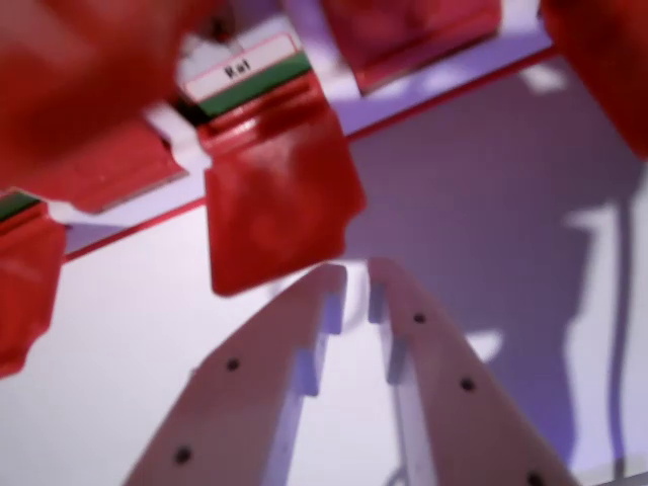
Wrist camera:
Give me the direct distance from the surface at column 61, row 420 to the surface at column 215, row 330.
The distance of the surface at column 61, row 420 from the surface at column 215, row 330 is about 3.2 inches.

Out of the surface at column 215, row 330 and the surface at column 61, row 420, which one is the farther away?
Comparing the surface at column 215, row 330 with the surface at column 61, row 420, the object at greater depth is the surface at column 61, row 420.

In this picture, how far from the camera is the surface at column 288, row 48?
The distance from the camera to the surface at column 288, row 48 is 2.4 inches.

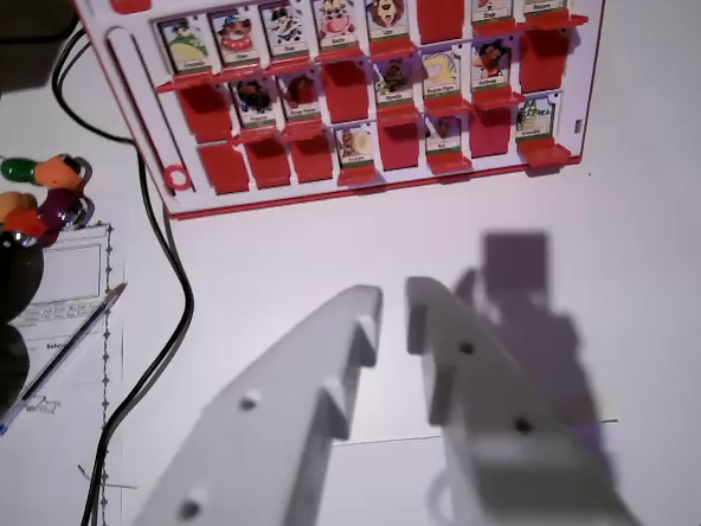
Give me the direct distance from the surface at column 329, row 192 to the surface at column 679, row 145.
The distance of the surface at column 329, row 192 from the surface at column 679, row 145 is about 10.0 inches.

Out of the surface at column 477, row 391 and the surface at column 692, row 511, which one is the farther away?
Comparing the surface at column 477, row 391 with the surface at column 692, row 511, the object at greater depth is the surface at column 692, row 511.

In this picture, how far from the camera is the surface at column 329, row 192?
The distance from the camera to the surface at column 329, row 192 is 11.9 inches.

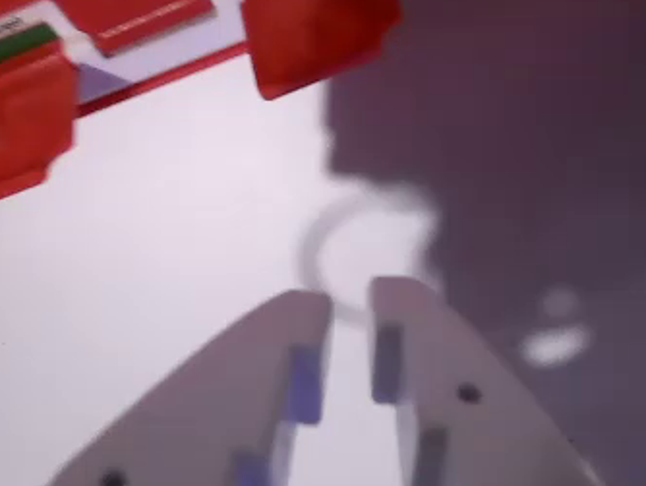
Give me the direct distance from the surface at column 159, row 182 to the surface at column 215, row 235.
The distance of the surface at column 159, row 182 from the surface at column 215, row 235 is about 0.7 inches.

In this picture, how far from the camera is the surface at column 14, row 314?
The distance from the camera to the surface at column 14, row 314 is 6.8 inches.

